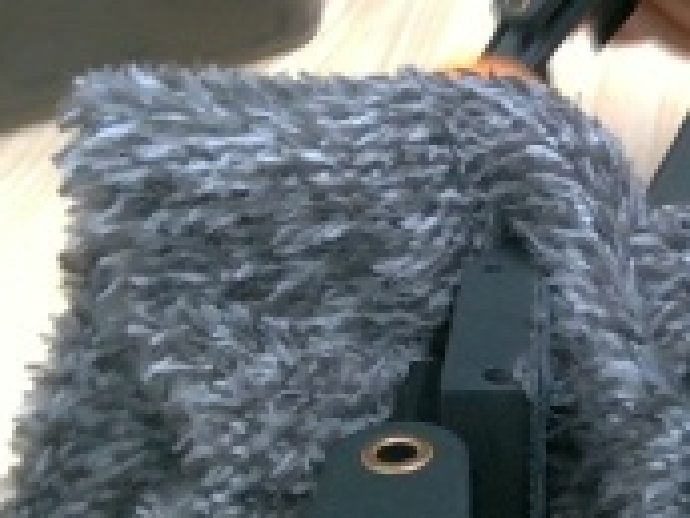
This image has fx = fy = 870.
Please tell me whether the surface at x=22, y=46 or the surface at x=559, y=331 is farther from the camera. the surface at x=22, y=46
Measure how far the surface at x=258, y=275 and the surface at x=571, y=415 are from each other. 1.5in
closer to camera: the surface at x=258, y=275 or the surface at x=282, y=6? the surface at x=258, y=275
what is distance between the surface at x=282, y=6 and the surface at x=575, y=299 12.0in
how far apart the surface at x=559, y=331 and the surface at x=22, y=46 11.6in
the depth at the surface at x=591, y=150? 3.9in
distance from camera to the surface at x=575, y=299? 3.6in
